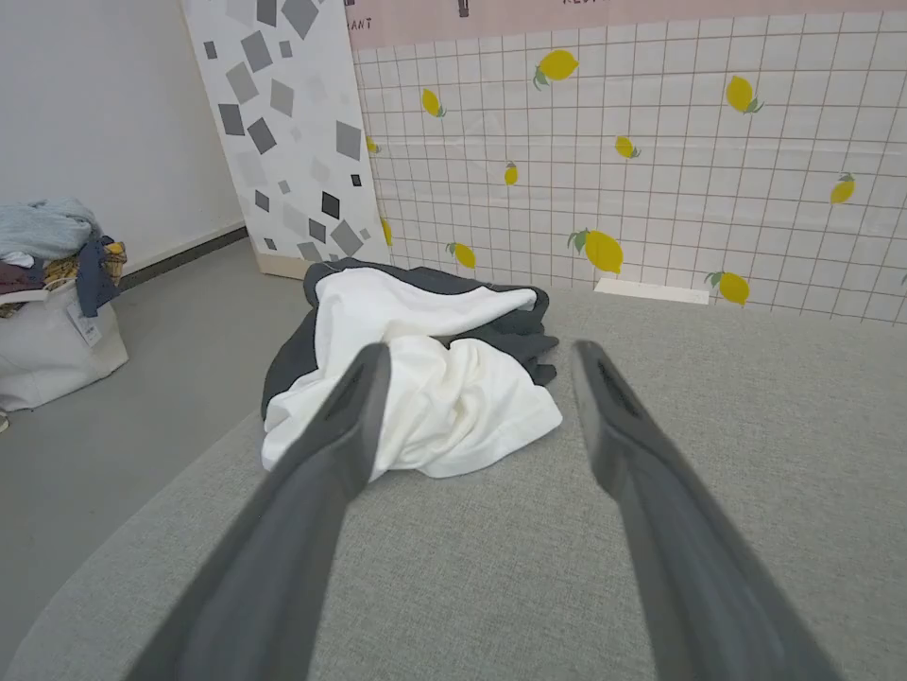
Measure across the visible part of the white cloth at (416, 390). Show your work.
Actual size ≈ 13.4 cm
Edge pixels: (408, 468), (427, 291)
Apparent size = √((427 − 408)² + (468 − 291)²) = 178 px
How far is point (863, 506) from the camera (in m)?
0.243
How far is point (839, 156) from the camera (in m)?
0.747
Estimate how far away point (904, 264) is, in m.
0.771
